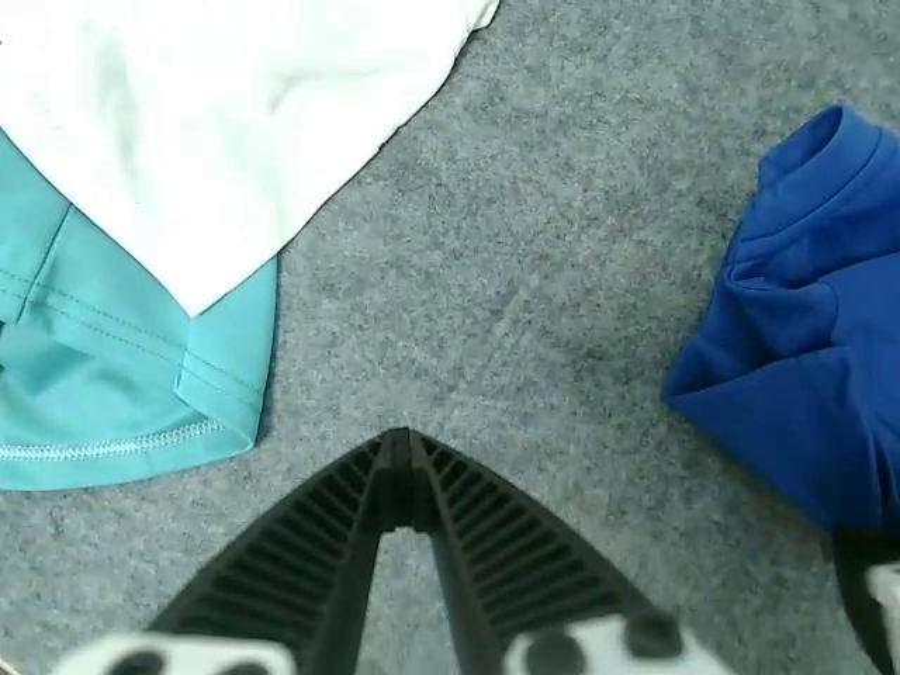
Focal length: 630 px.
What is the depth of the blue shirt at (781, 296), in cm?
25.5
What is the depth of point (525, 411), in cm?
26.2
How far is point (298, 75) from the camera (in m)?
0.250
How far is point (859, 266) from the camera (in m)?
0.236
